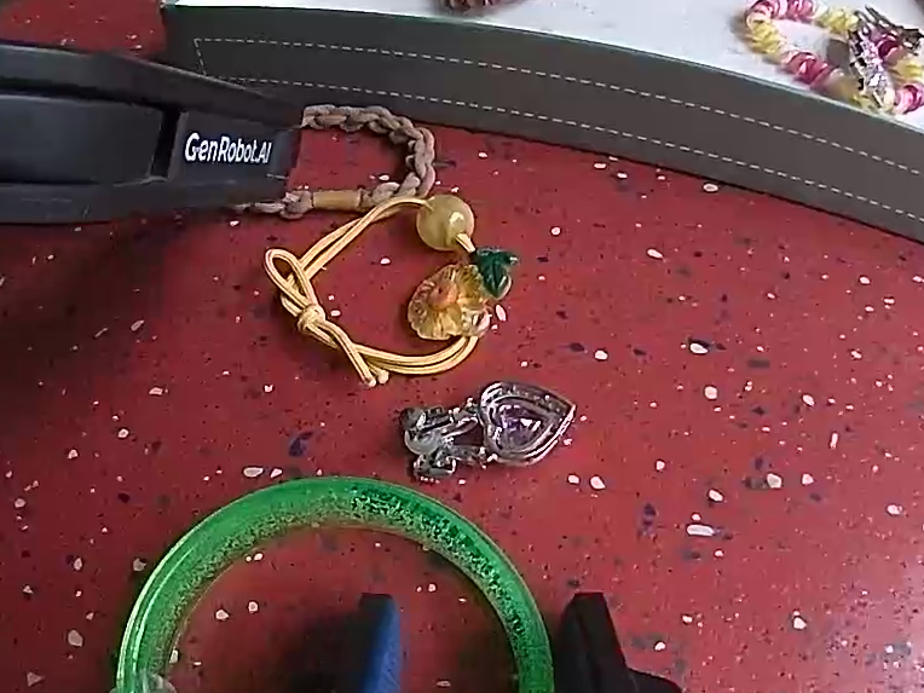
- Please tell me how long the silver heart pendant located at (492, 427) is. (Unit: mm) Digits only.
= 34
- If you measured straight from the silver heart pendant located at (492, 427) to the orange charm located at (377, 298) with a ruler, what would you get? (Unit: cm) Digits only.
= 4.8
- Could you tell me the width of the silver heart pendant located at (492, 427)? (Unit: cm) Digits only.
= 1.6
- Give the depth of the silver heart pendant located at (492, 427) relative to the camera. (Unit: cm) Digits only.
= 14.7
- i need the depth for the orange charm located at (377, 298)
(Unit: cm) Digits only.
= 17.2
